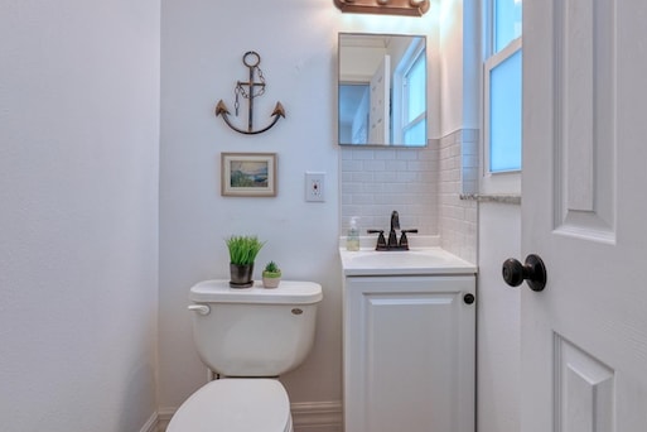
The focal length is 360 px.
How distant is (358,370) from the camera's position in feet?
4.13

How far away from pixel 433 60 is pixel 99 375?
180cm

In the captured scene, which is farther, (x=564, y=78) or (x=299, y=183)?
(x=299, y=183)

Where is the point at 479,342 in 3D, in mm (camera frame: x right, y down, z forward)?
(553, 443, 1224)

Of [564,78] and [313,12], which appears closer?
[564,78]

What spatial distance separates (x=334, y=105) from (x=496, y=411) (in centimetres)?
135

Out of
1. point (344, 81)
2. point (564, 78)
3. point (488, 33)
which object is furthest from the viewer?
point (344, 81)

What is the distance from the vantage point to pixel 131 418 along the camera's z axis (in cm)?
145

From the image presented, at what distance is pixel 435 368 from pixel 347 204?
0.78 metres

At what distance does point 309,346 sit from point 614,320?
3.93ft

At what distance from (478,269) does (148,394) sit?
4.75 feet

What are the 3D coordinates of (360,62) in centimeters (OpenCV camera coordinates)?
(18, -71, 163)

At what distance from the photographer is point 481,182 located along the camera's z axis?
1364mm

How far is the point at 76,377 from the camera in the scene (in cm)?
111

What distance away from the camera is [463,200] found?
1350 millimetres

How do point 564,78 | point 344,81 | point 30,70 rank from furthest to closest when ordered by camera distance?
point 344,81
point 30,70
point 564,78

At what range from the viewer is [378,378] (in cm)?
126

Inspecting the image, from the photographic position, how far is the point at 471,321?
49.0 inches

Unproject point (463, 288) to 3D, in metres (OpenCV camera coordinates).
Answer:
(0.50, 0.26, 1.24)

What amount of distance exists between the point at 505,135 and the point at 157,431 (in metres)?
1.89

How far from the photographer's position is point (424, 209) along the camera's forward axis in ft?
5.49

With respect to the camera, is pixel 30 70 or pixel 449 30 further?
pixel 449 30

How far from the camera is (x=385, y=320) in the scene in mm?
1242
